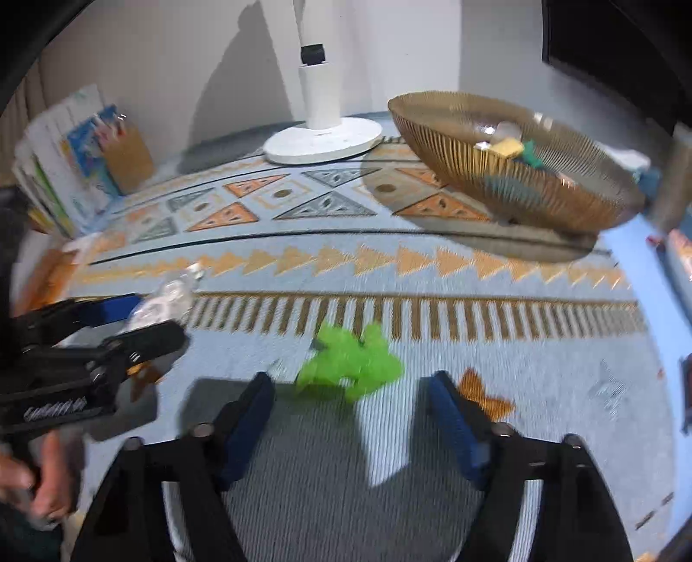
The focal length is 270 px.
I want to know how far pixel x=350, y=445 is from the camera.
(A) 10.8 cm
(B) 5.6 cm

A

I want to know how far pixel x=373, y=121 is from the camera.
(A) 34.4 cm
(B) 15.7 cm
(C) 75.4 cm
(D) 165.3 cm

A

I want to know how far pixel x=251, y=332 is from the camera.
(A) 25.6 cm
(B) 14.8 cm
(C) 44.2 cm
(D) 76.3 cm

B

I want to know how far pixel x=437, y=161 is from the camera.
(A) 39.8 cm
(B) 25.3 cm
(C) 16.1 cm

C

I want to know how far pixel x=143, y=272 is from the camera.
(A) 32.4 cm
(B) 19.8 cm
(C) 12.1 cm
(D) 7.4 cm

B

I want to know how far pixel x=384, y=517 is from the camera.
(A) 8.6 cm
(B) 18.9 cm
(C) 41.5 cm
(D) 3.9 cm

A

